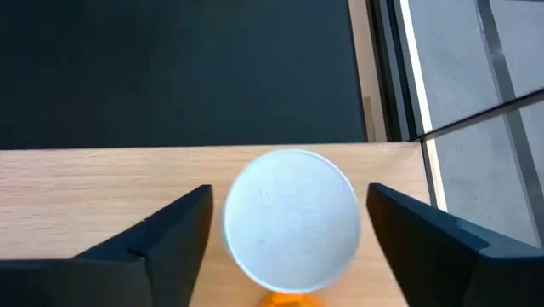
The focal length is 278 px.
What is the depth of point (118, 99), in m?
0.21
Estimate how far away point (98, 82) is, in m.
0.21
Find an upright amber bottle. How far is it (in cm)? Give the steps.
Pixel: (291, 223)
Edges: (223, 228), (359, 228)
Span in the image = 359 - 223 = 136 px
Real span ≈ 4.5 cm
Distance from the camera = focal length · real span / span in the image = 278 · 4.5 / 136 = 9.2 cm
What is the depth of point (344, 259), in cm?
8.9
